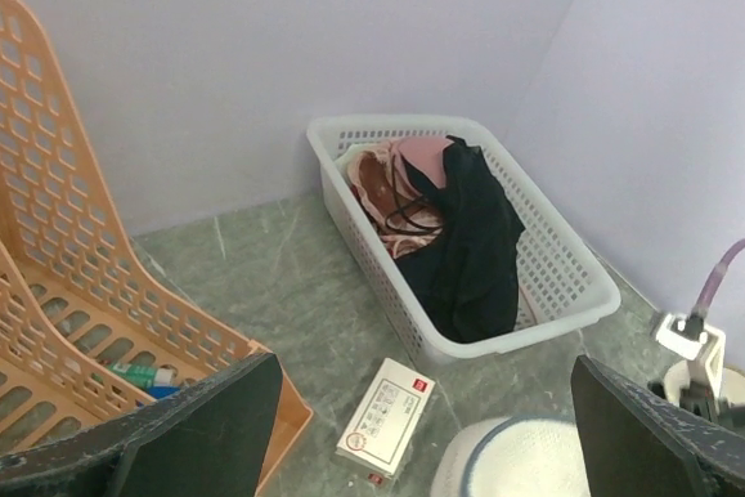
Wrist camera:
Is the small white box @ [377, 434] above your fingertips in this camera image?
No.
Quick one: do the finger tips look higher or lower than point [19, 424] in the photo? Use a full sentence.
The finger tips are higher in the photo.
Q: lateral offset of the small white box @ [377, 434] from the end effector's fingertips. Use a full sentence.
Lining my fingers up with the small white box @ [377, 434] takes a sideways move of 2.2 in to the left.
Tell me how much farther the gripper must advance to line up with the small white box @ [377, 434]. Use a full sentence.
To be level with the small white box @ [377, 434], the gripper must still advance 5.4 in.
